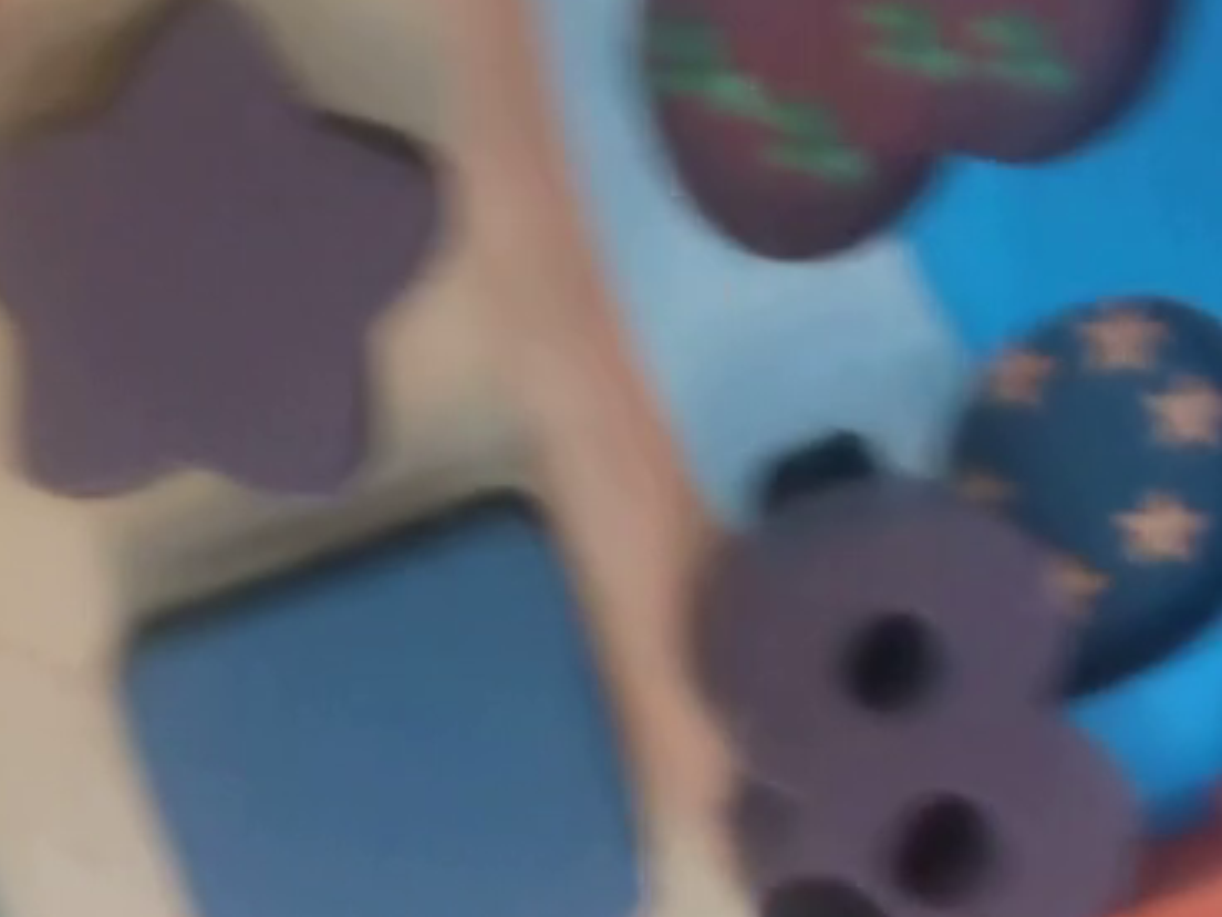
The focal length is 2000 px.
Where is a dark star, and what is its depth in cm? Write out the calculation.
Location: (190, 244)
Opposite edges: (35, 479), (316, 108)
Apparent span = √((316 − 35)² + (479 − 108)²) = 465 px
True span ≈ 3.2 cm
Distance from the camera = focal length × true span / apparent span = 2000 × 3.2 / 465 = 13.8 cm
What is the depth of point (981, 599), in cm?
14.4
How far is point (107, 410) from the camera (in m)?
0.137
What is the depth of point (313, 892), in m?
0.147
